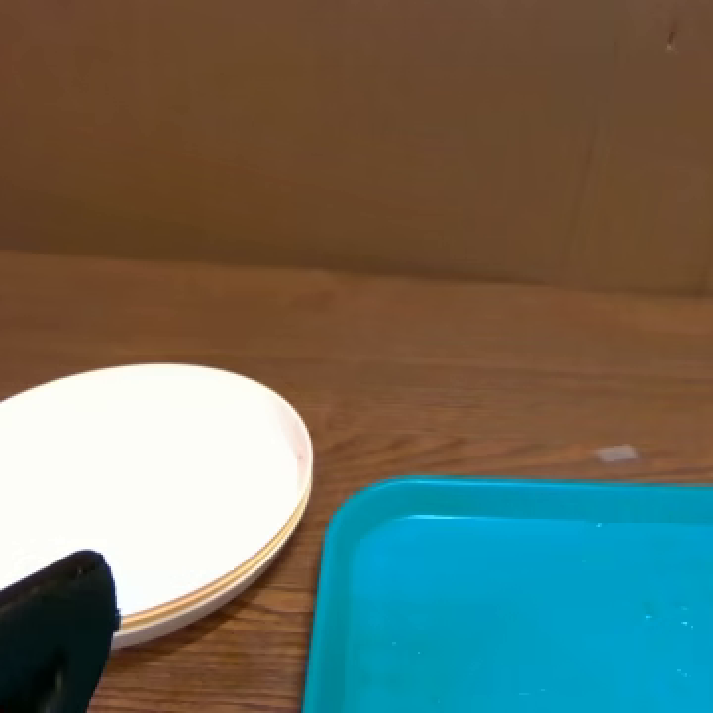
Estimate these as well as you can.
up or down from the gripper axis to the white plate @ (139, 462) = down
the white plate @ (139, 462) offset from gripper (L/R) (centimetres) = left by 15.0
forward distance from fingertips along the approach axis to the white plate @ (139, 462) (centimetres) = 20.7
